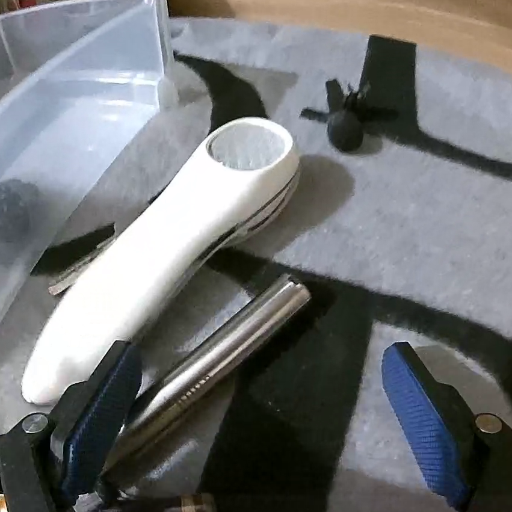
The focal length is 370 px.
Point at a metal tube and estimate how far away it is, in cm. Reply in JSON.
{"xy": [165, 402], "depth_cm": 10.9}
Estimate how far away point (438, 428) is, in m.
0.071
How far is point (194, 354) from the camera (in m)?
0.117
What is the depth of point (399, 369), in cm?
10.0
